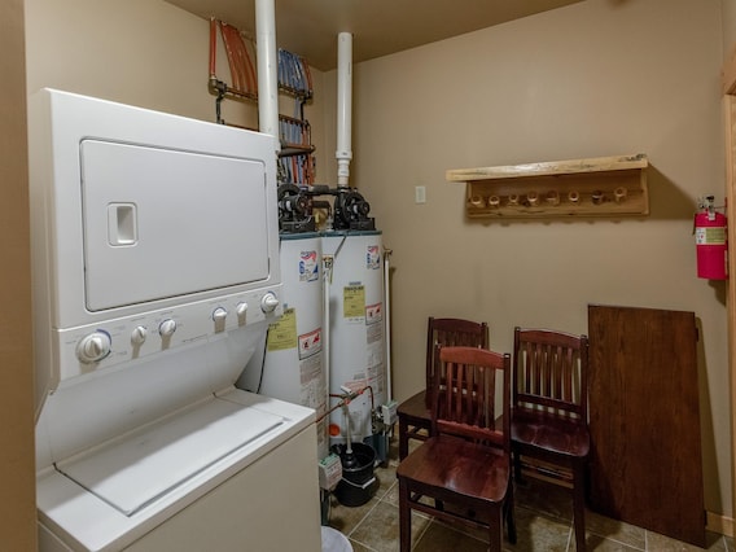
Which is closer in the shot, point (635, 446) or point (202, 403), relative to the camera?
point (202, 403)

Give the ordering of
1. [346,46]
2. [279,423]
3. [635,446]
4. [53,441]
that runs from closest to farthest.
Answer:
[53,441] → [279,423] → [635,446] → [346,46]

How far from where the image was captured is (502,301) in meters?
2.56

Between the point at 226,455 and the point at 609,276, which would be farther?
the point at 609,276

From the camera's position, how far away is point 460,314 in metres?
2.71

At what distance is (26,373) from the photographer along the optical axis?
2.22 feet

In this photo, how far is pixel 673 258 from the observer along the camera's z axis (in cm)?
209

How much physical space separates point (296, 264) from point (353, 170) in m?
1.33

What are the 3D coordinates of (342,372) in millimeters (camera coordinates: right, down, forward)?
(-138, 528, 2429)

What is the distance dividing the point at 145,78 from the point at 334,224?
114 centimetres

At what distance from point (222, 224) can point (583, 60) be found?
79.2 inches

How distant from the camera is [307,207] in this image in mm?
2071

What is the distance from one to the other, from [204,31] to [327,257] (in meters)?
1.32

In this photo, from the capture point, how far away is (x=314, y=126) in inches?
119

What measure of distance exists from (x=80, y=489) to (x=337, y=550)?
106 centimetres

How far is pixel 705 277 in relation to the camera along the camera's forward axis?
194cm

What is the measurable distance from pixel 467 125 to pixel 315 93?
3.58ft

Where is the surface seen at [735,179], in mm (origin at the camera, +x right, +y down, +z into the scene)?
(1483, -389, 1780)

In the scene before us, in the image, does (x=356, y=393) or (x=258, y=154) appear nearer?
(x=258, y=154)

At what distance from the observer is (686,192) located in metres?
2.05

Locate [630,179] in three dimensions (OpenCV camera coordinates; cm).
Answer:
(128, -47, 215)

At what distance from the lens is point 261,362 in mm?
1832

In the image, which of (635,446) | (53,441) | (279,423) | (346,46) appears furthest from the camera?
(346,46)
